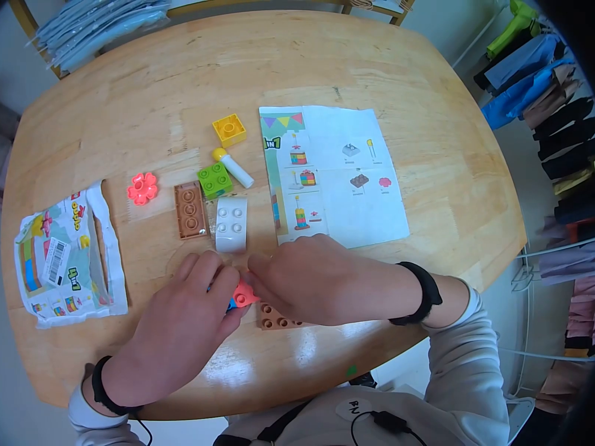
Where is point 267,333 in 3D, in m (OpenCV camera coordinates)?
(-0.030, 0.121, 0.228)

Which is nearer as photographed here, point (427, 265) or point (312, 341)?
point (312, 341)

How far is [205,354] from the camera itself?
0.146 metres

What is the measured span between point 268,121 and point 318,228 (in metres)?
0.153

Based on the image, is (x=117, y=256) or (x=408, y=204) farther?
(x=408, y=204)

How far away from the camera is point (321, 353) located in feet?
0.766

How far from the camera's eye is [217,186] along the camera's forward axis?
232 mm

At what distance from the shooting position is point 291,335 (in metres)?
0.234

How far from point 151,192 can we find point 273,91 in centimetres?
22.0

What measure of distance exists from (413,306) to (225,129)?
270 millimetres

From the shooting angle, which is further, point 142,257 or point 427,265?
point 427,265

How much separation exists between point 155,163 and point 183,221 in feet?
0.309

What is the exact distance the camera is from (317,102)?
30.6 cm

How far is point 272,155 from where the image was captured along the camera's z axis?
0.273m

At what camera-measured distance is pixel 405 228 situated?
290 mm

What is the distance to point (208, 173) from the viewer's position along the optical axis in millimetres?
232

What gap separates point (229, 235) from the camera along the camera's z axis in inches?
8.89

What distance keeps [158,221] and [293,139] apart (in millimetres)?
195

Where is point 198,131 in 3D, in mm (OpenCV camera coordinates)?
(-125, -121, 261)

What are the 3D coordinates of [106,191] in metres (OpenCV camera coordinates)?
(-0.249, -0.045, 0.222)

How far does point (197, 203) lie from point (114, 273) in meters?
0.136
